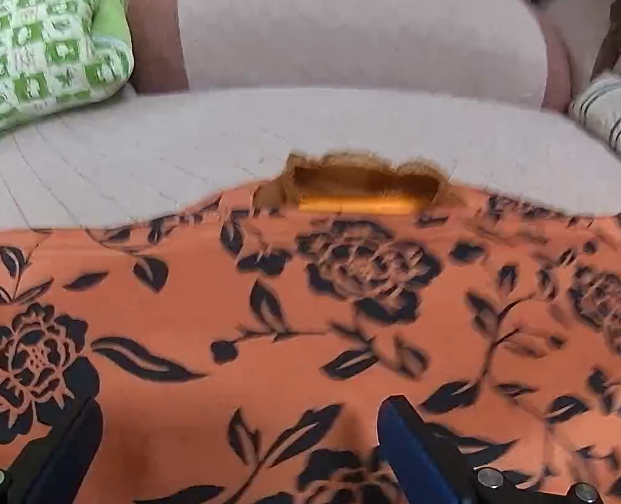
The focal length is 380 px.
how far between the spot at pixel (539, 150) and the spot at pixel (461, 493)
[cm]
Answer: approx 46.2 centimeters
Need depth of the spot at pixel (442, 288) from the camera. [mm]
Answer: Maybe 189 millimeters.
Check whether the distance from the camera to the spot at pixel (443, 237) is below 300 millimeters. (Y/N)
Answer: Y
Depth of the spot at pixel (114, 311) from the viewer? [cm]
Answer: Close to 15.8 centimeters.
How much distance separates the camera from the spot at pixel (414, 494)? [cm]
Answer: About 8.1 centimeters.
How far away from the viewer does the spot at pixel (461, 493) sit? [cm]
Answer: I'd estimate 6.5 centimeters.
